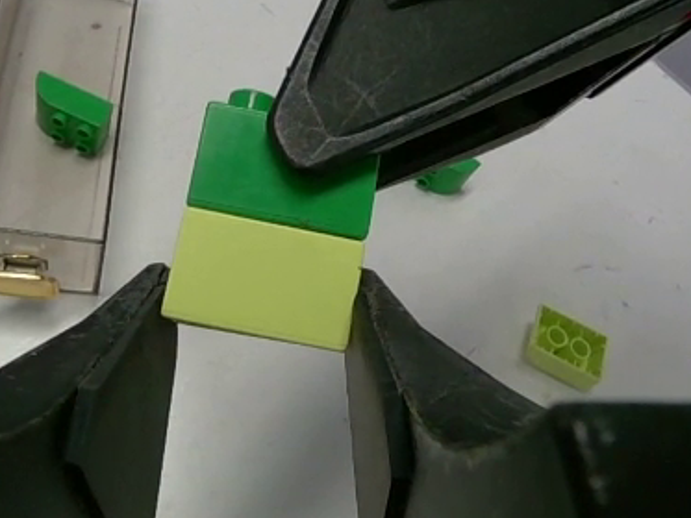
The camera sees the spot at (352,287) at a depth of 13 centimeters.
The estimated depth of the spot at (258,311) from the camera is 12 centimeters.
In camera coordinates, the spot at (39,187) has a depth of 41 centimeters.
Between the spot at (456,208) and the spot at (425,404), the one closer to the camera is the spot at (425,404).
The actual distance between the spot at (425,404) and the spot at (330,239) is close to 5 centimeters.
Comparing the spot at (260,39) with the spot at (330,239), the object at greater depth is the spot at (260,39).
The direct distance between the spot at (456,208) and the spot at (352,287) works out to 39 centimeters.
